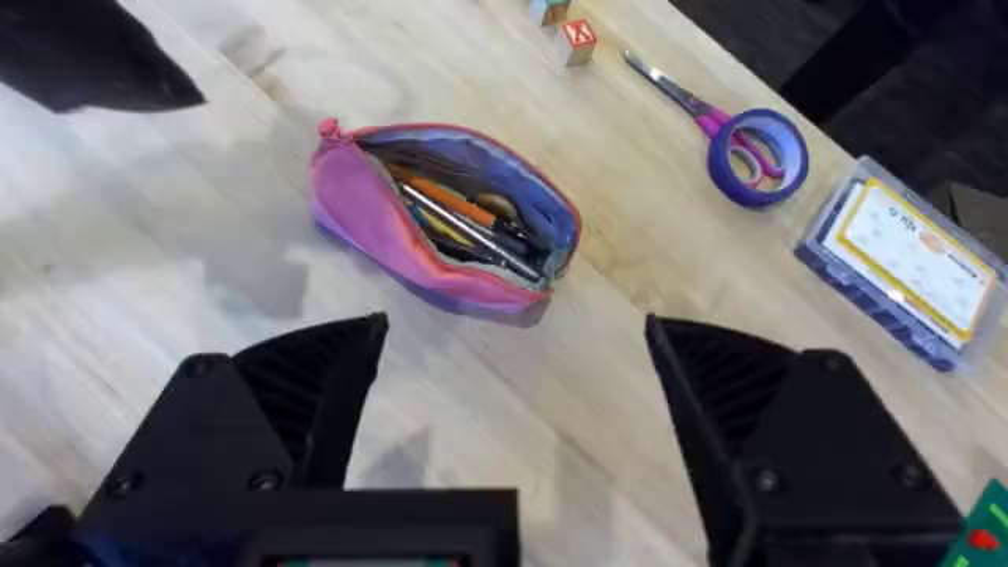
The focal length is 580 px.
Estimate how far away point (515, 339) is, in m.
0.497
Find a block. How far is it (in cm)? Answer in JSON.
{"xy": [575, 40], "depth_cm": 57.1}
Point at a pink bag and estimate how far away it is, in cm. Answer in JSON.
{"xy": [358, 210], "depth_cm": 45.4}
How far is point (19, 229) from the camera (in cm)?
44.6
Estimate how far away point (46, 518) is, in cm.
38.5
